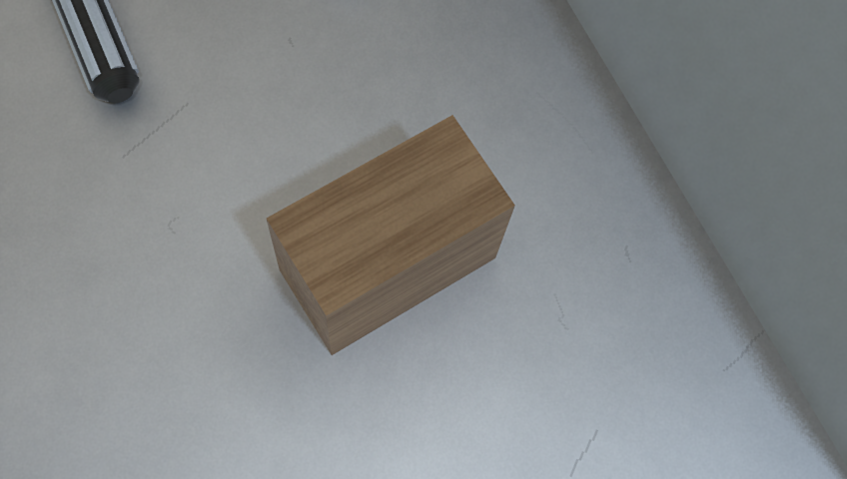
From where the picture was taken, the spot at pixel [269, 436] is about 0.280 m away.
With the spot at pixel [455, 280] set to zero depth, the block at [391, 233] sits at -0.040 m.
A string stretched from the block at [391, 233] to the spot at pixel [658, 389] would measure 0.089 m.
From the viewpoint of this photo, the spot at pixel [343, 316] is 0.258 m away.
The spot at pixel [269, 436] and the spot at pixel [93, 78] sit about 0.110 m from each other.
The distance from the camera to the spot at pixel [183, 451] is 0.278 m.
